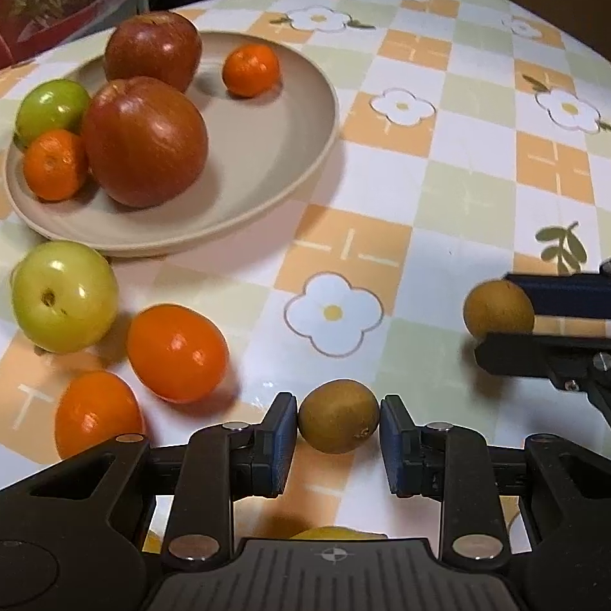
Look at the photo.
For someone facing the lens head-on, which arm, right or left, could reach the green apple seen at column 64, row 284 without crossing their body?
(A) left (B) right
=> (B)
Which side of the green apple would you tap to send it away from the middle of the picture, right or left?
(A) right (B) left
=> (A)
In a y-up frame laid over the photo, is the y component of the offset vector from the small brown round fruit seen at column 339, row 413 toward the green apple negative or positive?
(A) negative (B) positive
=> (B)
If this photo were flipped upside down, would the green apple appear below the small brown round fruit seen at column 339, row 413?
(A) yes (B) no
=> (A)
